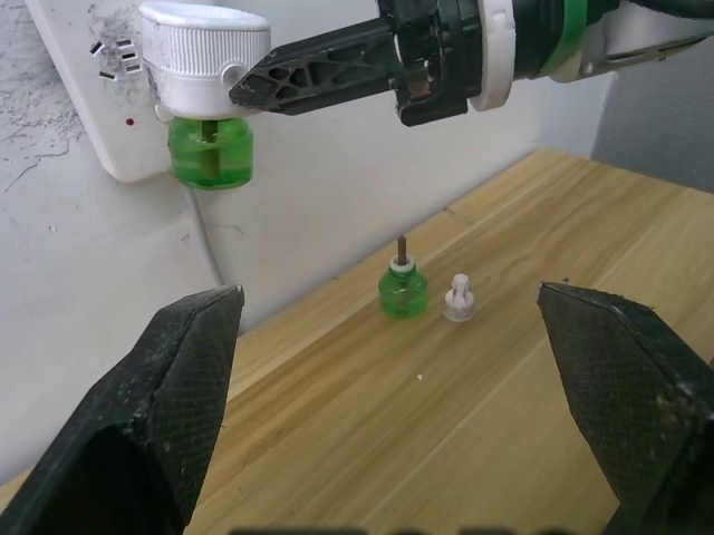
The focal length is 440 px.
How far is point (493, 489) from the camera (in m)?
0.27
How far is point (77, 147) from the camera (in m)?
0.27
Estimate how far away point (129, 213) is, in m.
0.32
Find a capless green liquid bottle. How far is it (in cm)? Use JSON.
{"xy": [402, 290], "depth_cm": 38.4}
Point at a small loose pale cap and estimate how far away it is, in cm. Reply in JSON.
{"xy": [457, 302], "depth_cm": 37.4}
